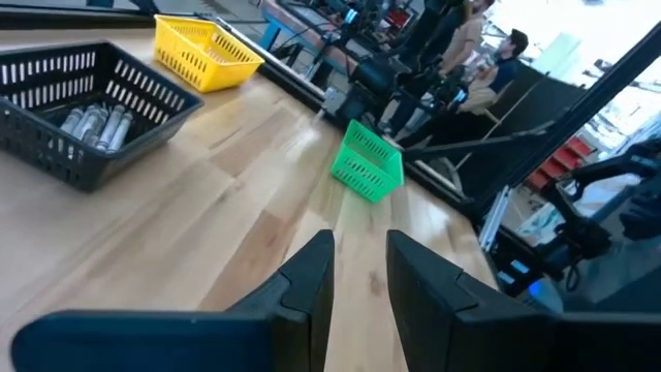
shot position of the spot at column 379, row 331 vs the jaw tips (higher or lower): Lower.
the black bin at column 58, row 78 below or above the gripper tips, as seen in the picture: Above.
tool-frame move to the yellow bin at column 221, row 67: 6.5 inches left; 2.2 inches up; 15.4 inches forward.
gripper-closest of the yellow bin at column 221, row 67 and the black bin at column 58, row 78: The black bin.
